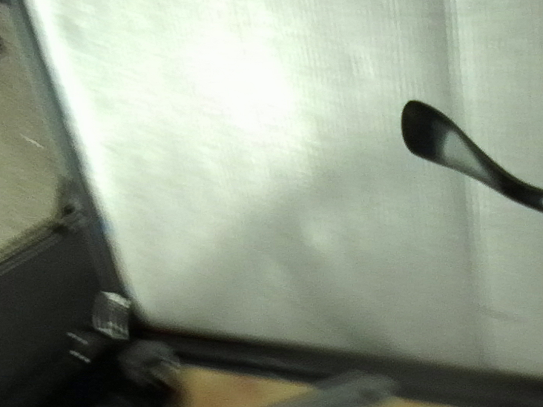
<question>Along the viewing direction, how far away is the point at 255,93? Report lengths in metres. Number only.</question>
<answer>0.553</answer>
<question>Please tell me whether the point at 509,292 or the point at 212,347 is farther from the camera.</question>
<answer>point at 212,347</answer>
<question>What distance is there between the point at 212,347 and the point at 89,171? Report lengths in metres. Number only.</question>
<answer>0.168</answer>
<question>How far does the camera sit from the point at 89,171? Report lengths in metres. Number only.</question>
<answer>0.669</answer>
